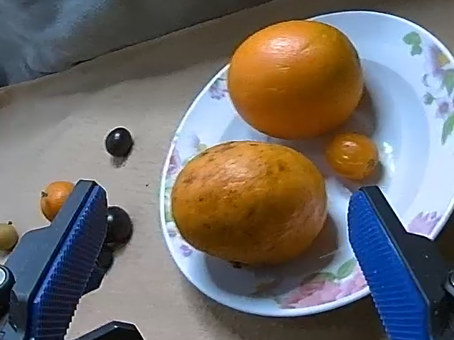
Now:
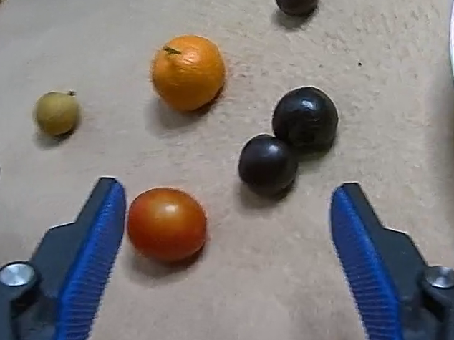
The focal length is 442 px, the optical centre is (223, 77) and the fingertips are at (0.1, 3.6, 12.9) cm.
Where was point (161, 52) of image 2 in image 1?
[41, 196]
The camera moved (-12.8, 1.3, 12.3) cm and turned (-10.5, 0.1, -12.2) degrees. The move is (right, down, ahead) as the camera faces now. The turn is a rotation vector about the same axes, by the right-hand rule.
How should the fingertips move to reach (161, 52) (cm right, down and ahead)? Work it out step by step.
Match in image 1: (41, 196)
Lens distortion: too large to triangulate
Depth ~ 21.4 cm
Right of the camera = (x - centre x) * depth / focal length = (161 - 223) * 21.4 / 442 = -3.0 cm
Down from the camera = (y - centre y) * depth / focal length = (52 - 77) * 21.4 / 442 = -1.2 cm
Offset = (right, down, depth) - fingertips = (-3.0, -1.2, 21.4) - (0.1, 3.6, 12.9) = (-3.1, -4.8, 8.5) cm
Between the fingers? no
